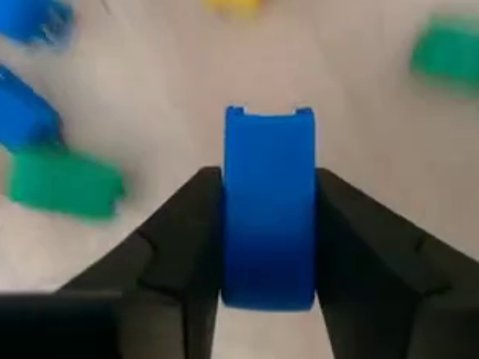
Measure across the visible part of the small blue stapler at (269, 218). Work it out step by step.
Actual span ≈ 3.4 cm
Edge pixels: (269, 116), (269, 309)
Apparent span = 309 - 116 = 193 px
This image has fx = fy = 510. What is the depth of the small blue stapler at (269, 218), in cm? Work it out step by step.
Distance = focal length · actual span / apparent span = 510 · 3.4 / 193 = 9.0 cm
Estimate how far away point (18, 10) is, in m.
0.166
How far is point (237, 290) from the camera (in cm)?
8.9
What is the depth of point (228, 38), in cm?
17.3
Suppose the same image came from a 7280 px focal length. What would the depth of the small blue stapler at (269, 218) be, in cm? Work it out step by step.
Distance = focal length · actual span / apparent span = 7280 · 3.4 / 193 = 128.2 cm
